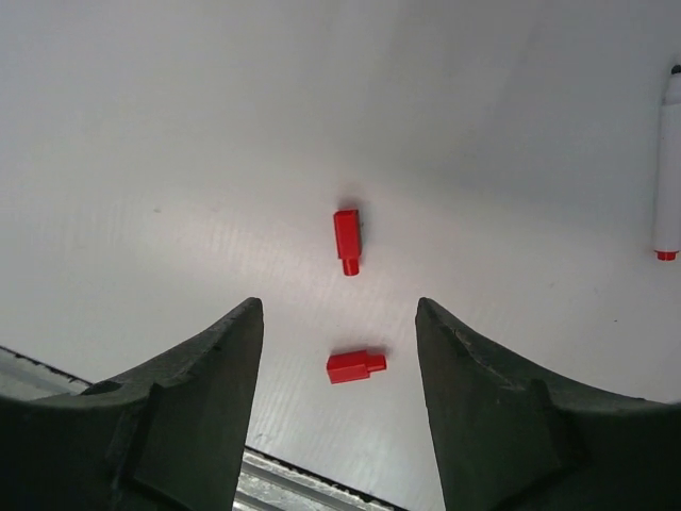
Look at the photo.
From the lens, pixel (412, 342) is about 23.8cm away.
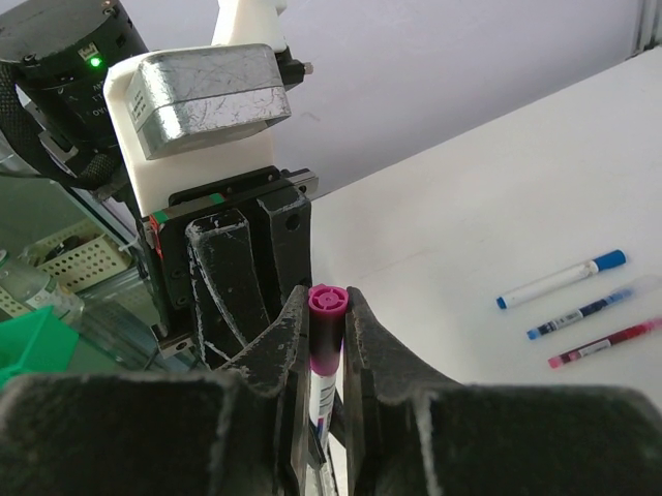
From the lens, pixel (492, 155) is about 64.3cm away.
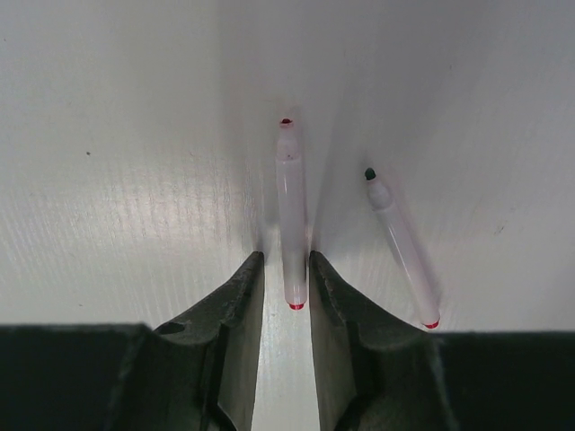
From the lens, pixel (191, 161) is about 12.7cm away.
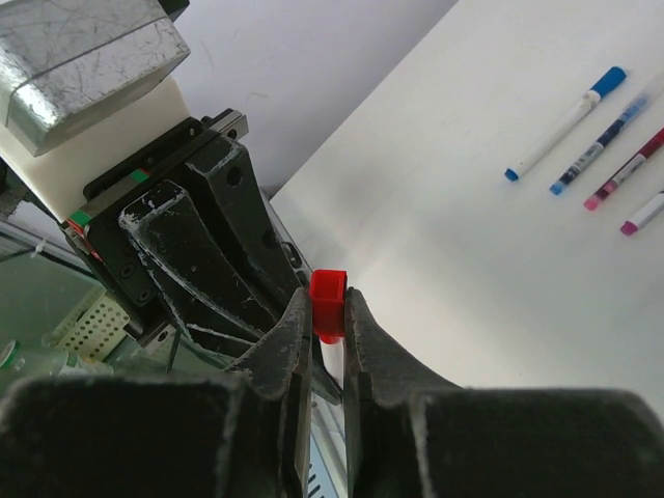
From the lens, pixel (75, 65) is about 8.6cm away.
